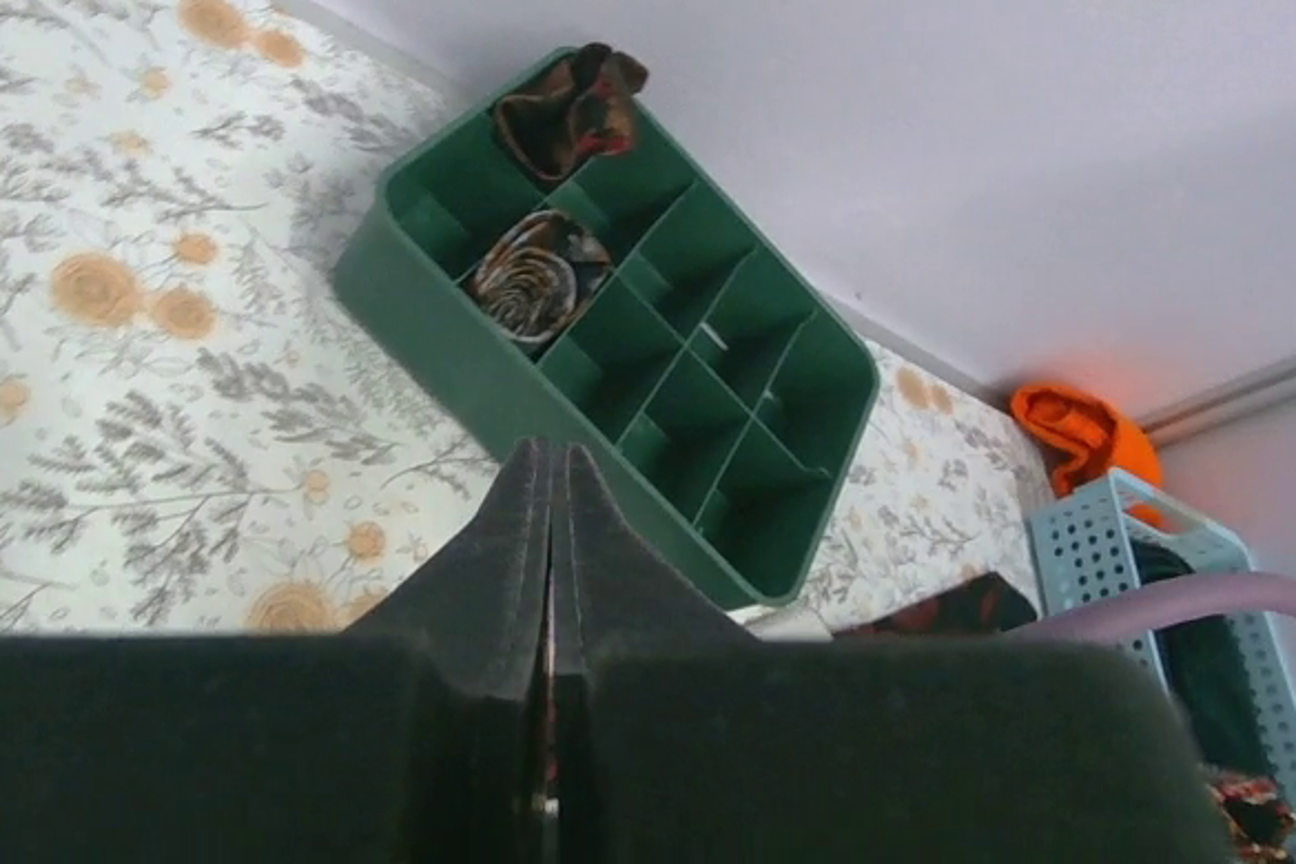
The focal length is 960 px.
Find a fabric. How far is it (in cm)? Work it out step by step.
Pixel: (563, 116)
Opposite edges: (547, 67), (606, 155)
Span in pixels = √((606 - 547)² + (155 - 67)²) = 106 px
True span ≈ 6.5 cm
Distance = focal length × true span / span in pixels = 960 × 6.5 / 106 = 58.9 cm
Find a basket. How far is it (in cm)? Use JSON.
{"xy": [1086, 530], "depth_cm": 77.1}
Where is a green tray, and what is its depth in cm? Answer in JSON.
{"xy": [707, 377], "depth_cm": 56.5}
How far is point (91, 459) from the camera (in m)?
0.410
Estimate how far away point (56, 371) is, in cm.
41.8
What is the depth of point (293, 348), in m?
0.491
